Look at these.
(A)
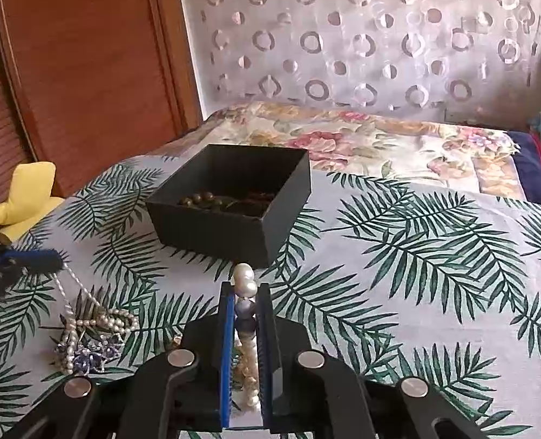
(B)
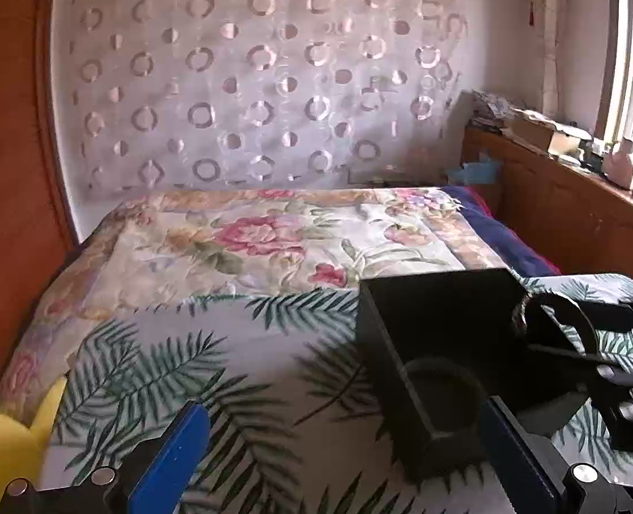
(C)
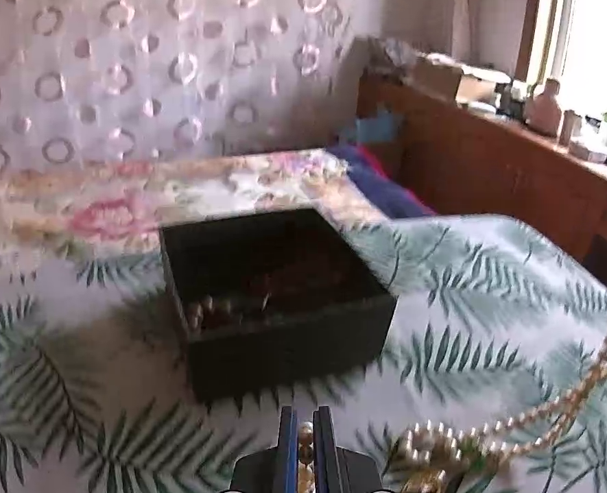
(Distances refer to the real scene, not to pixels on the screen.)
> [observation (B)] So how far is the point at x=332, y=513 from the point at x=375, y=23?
around 84 in
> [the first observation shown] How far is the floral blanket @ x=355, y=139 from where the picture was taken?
around 48 in
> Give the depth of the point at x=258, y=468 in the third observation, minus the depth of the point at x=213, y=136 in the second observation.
-69 in
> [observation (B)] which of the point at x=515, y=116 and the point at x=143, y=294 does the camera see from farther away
the point at x=515, y=116
